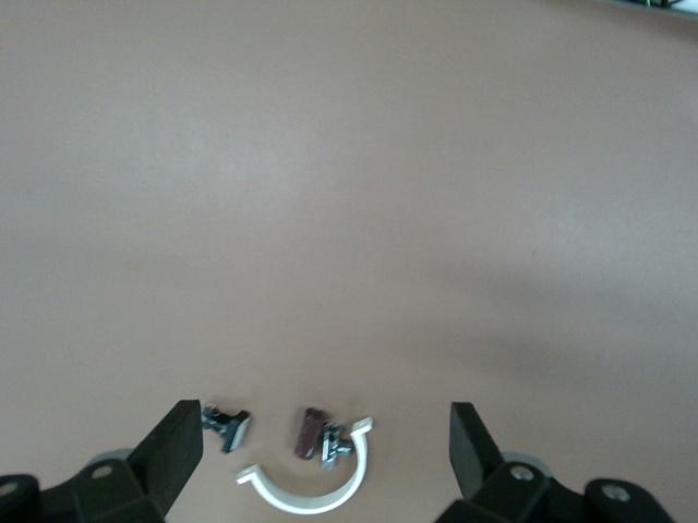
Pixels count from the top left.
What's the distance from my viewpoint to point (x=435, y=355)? 55.7 centimeters.
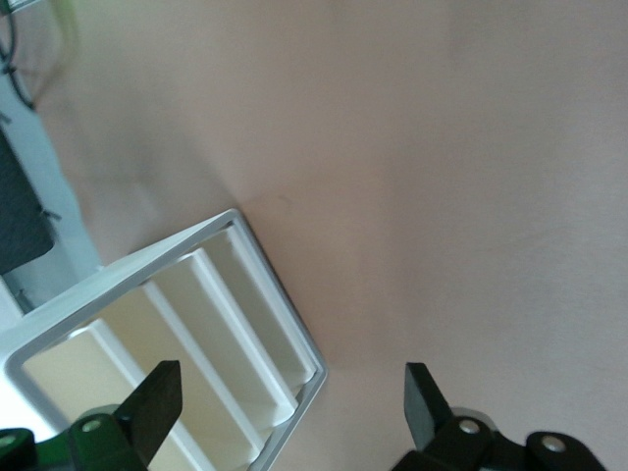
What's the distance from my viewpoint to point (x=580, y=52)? 26.0 centimeters.
